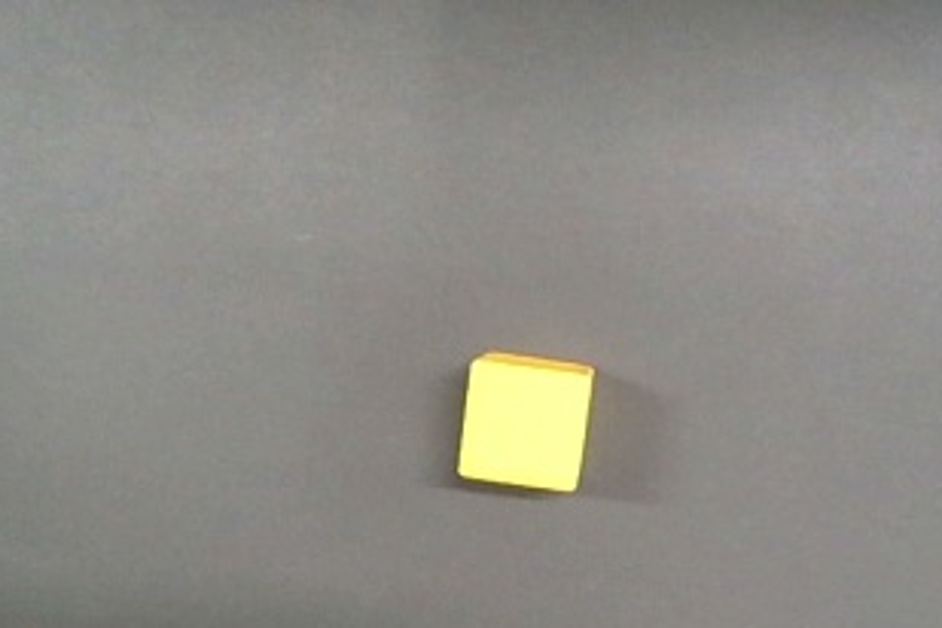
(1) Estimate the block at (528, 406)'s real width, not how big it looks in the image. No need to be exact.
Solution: 0.05 m
